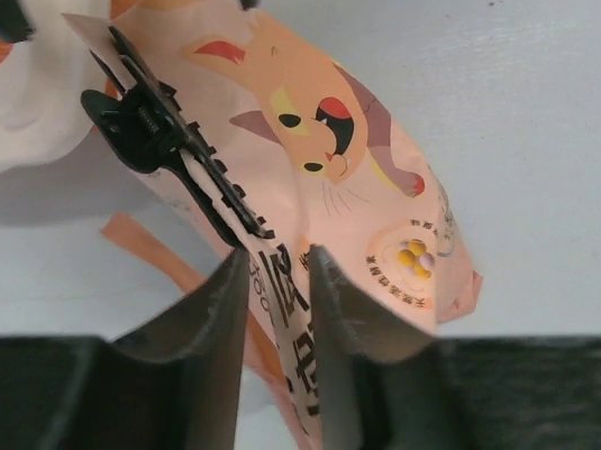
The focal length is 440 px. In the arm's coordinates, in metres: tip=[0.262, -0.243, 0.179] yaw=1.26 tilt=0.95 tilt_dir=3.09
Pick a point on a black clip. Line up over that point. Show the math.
Black clip: pixel (143, 127)
Spot straight below the gripper: (366, 213)
Offset right in the image ≈ -0.038 m
Offset up in the image ≈ 0.035 m
Image right, in the arm's axes = (cos(yaw), sin(yaw)) = (cos(1.26), sin(1.26)) = (0.306, 0.952)
Image up, in the arm's axes = (-sin(yaw), cos(yaw)) = (-0.952, 0.306)
Move = offset right * image right + offset up * image up = -0.038 * (0.306, 0.952) + 0.035 * (-0.952, 0.306) = (-0.045, -0.025) m
Target = tip + move = (0.262, -0.243) + (-0.045, -0.025) = (0.217, -0.268) m
Length of the move = sqrt((-0.045)^2 + (-0.025)^2) = 0.051 m
Already lined up (within 0.02 m)? 0.051 >= 0.02, so no
